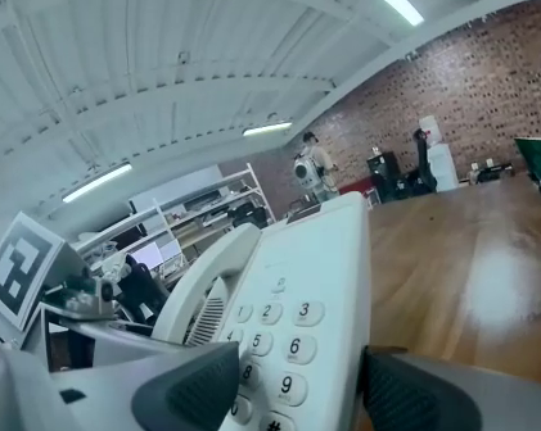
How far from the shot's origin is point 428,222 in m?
0.376

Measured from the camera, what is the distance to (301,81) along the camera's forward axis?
311.4cm

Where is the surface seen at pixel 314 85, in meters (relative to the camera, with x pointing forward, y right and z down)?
(3.268, 0.718, -2.416)

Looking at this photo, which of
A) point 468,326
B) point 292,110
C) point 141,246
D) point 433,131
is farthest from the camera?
point 292,110

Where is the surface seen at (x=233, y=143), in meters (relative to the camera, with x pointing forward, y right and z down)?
(4.336, -0.840, -1.617)

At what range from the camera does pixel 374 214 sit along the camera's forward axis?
2.259 ft

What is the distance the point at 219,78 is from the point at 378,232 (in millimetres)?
2844

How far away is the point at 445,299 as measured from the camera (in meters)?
0.158

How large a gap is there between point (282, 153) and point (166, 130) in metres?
3.216

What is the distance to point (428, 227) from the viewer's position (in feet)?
1.155

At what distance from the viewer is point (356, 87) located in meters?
3.081

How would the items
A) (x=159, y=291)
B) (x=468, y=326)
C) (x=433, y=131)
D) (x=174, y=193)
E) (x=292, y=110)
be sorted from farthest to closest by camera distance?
(x=174, y=193) > (x=292, y=110) > (x=433, y=131) > (x=159, y=291) > (x=468, y=326)

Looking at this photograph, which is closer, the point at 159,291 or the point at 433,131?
the point at 159,291

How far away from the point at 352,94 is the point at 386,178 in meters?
1.728

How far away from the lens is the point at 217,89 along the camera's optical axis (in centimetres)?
244.4

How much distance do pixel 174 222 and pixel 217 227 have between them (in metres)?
0.742

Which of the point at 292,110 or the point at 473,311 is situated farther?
the point at 292,110

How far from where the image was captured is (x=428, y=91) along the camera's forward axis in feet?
6.997

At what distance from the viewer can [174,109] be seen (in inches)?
102.23

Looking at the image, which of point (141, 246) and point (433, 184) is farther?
point (141, 246)

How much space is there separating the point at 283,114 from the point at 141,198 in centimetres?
411.0

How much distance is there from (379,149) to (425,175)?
4.631ft

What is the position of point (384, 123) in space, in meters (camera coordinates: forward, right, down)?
(2.909, 1.883, -1.652)
